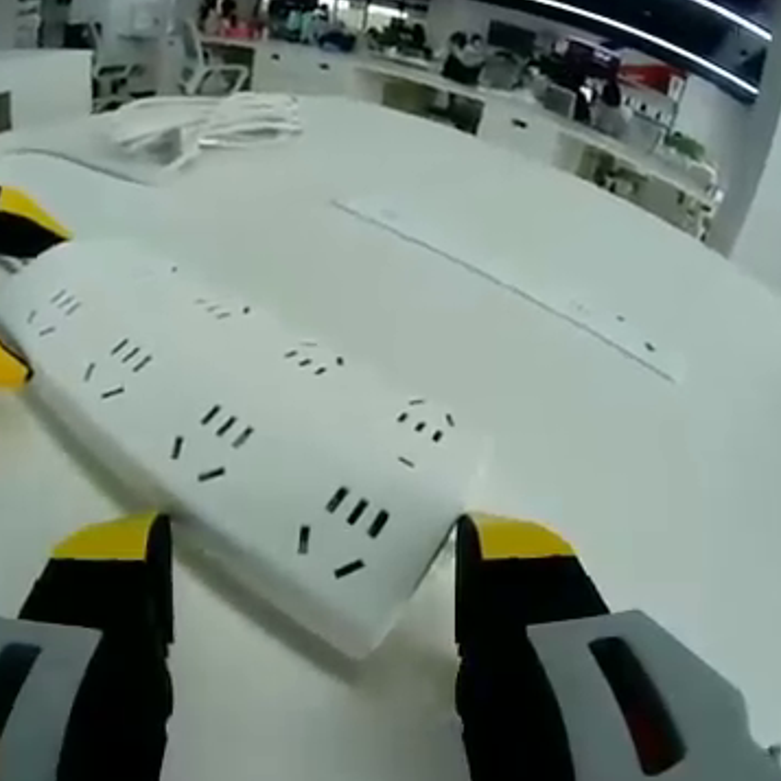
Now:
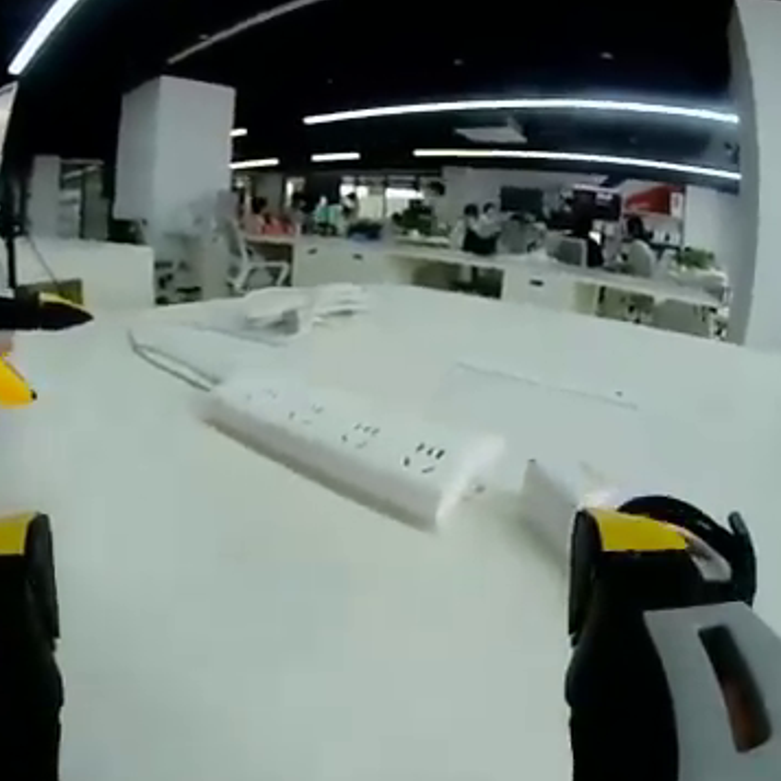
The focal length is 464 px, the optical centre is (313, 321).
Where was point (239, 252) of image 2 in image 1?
[195, 55]
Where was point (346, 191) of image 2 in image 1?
[324, 2]
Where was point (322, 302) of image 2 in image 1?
[226, 119]
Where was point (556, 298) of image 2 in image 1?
[538, 144]
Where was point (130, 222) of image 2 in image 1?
[83, 26]
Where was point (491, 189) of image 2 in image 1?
[480, 21]
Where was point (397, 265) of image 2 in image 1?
[365, 80]
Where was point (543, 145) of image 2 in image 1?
out of view
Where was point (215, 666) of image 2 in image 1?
out of view
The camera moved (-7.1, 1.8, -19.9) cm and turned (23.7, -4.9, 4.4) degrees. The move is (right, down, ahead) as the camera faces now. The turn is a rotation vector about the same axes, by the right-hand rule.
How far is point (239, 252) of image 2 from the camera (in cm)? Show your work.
Same point in image 1: (195, 55)
Lens distortion: too large to triangulate
Estimated depth ≈ 357.0 cm
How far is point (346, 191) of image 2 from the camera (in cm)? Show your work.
Same point in image 1: (324, 2)
Lens distortion: too large to triangulate
Estimated depth ≈ 525.9 cm
